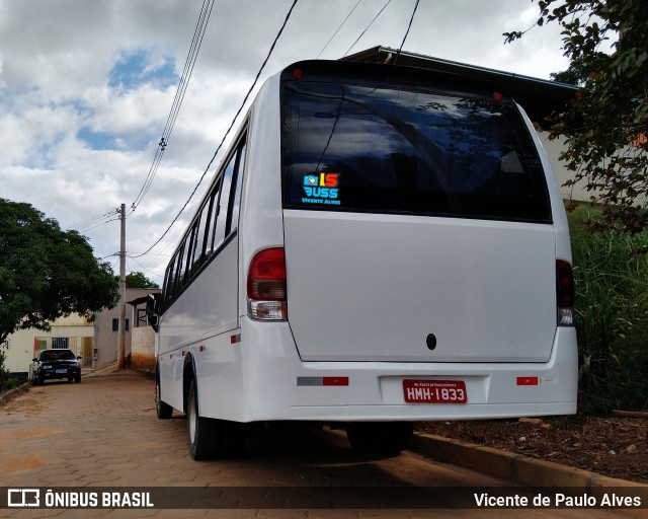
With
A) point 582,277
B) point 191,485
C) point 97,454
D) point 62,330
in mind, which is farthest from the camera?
point 62,330

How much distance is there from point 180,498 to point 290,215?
7.66 ft

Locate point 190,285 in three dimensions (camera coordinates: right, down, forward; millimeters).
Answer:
(-1475, 286, 7355)

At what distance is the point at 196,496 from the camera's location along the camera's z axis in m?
4.97

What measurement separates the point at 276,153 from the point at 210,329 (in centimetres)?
194

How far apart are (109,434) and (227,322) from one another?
5161 millimetres

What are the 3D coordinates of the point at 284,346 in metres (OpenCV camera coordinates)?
(-0.24, 0.52, 4.01)

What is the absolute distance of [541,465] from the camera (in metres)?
5.10

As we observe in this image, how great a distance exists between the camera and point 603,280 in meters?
8.71

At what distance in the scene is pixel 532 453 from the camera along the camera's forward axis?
556 cm

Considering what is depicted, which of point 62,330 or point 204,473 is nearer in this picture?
point 204,473

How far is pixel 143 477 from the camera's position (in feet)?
18.8

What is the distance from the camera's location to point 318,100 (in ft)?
15.0

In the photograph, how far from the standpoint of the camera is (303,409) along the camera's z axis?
3979 mm

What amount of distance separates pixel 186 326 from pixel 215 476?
7.11ft

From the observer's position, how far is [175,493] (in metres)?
5.09

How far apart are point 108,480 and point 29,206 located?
23317mm

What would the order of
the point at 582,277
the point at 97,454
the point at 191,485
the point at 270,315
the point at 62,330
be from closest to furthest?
the point at 270,315
the point at 191,485
the point at 97,454
the point at 582,277
the point at 62,330

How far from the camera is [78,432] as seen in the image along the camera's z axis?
9.37 meters

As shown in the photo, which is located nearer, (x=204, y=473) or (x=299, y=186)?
(x=299, y=186)

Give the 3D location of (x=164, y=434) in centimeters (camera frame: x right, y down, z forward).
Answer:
(-217, 237, 902)

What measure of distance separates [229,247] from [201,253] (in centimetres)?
191

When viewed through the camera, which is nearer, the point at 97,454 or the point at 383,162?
the point at 383,162
